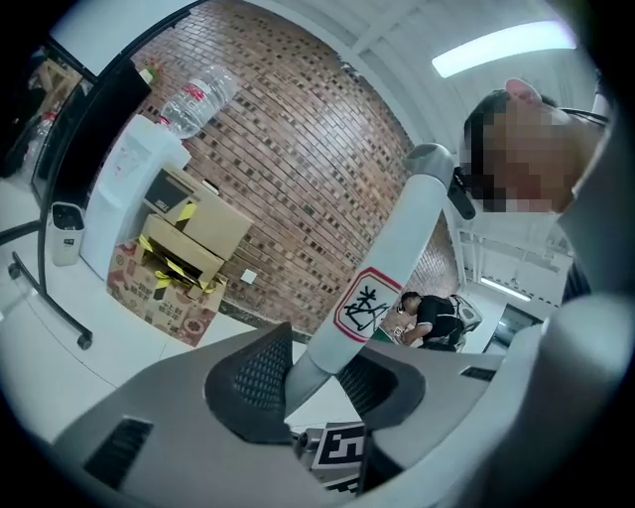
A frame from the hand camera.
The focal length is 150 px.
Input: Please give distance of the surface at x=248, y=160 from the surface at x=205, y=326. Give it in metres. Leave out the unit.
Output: 1.01
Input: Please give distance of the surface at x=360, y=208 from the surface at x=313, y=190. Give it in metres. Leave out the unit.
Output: 0.46
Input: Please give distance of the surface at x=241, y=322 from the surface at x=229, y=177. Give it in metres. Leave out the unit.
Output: 1.10
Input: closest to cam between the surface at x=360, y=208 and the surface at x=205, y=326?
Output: surface at x=205, y=326
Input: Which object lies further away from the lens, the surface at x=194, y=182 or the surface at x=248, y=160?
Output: surface at x=248, y=160
